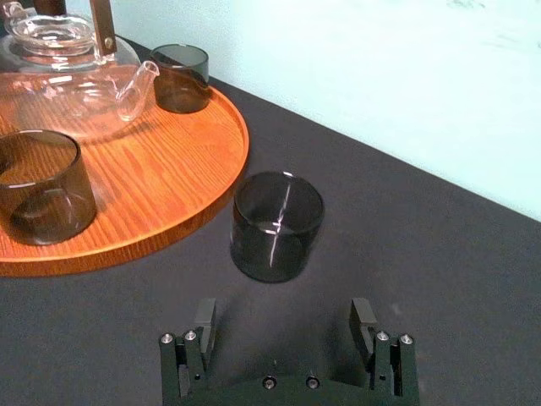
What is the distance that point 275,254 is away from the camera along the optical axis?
0.230 meters

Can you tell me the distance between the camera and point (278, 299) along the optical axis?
0.247m

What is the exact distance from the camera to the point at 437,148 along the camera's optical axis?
38.3 cm

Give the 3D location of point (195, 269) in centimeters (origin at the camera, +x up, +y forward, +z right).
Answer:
(-4.7, 25.5, -5.9)

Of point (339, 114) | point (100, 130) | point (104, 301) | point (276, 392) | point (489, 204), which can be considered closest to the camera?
point (276, 392)

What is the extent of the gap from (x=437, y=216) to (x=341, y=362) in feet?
0.643

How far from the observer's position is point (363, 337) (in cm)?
15.7

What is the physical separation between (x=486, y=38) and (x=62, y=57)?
38.7 cm

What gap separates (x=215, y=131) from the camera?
390mm

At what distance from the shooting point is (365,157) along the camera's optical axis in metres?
0.404

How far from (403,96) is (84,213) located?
13.51 inches

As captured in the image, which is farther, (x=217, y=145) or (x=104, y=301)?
(x=217, y=145)

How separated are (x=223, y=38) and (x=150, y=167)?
254 mm

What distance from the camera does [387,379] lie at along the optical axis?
0.140 m

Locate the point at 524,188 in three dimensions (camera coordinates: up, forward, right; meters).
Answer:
(0.021, 0.353, 0.270)

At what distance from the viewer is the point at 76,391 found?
0.609 ft

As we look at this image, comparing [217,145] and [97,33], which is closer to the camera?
[97,33]
